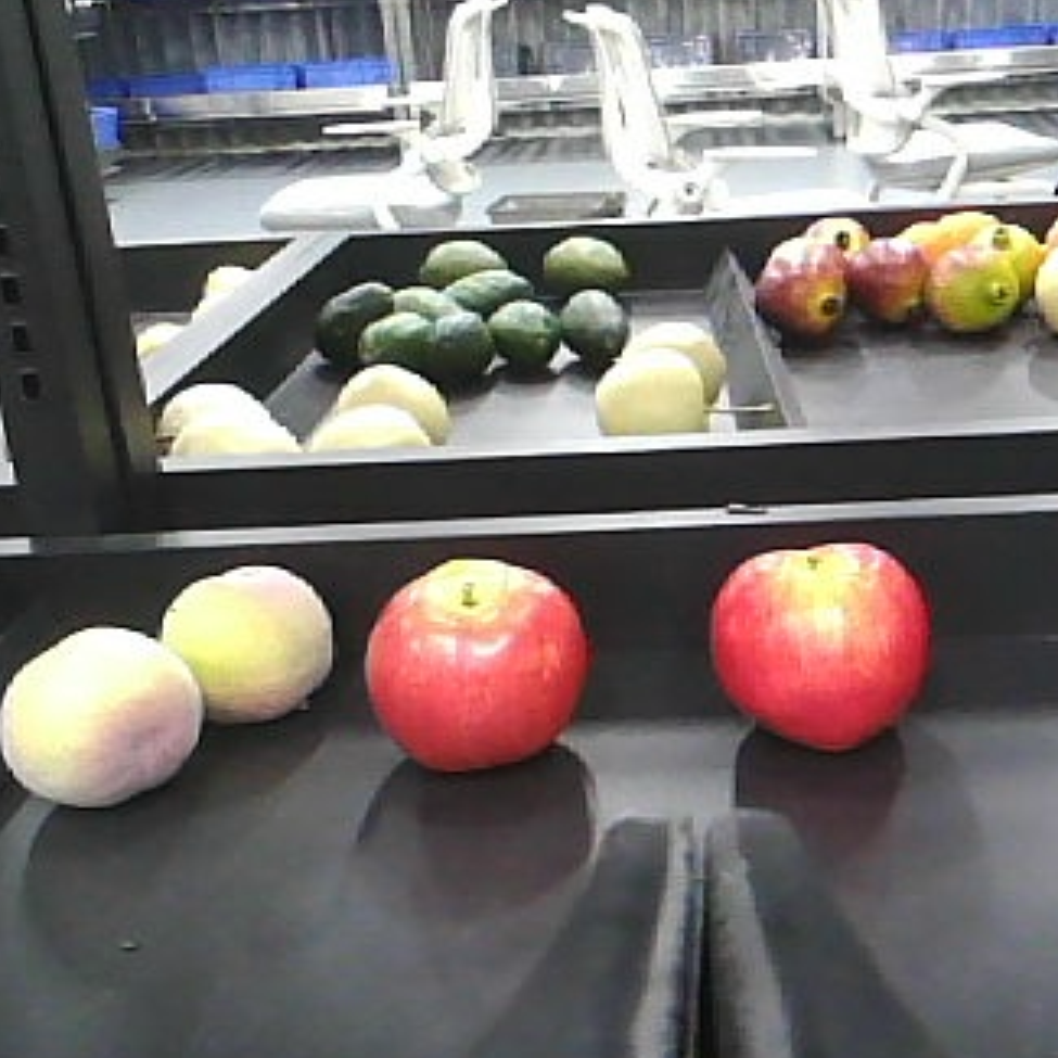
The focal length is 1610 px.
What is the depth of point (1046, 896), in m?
0.61
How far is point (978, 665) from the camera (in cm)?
80.1
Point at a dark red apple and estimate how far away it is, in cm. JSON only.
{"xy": [821, 629], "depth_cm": 69.2}
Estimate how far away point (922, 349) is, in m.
1.33
